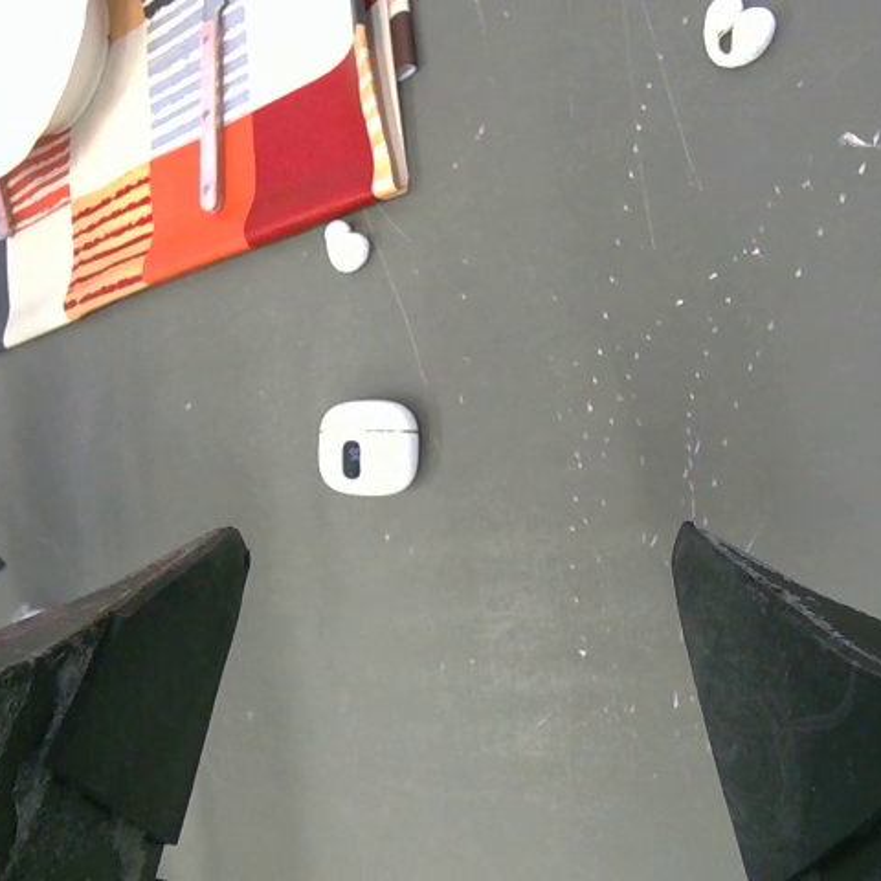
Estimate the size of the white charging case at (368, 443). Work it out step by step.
True size ≈ 4.4 cm
Opposite edges: (368, 401), (368, 494)
Apparent size = 494 − 401 = 93 px
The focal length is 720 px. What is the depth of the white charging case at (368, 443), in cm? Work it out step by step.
Depth = focal length × true size / apparent size = 720 × 4.4 / 93 = 34.1 cm
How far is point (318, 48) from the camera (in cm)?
38.4
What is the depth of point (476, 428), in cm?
33.1
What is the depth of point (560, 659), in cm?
30.6
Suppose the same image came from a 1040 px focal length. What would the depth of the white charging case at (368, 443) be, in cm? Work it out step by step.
Depth = focal length × true size / apparent size = 1040 × 4.4 / 93 = 49.2 cm
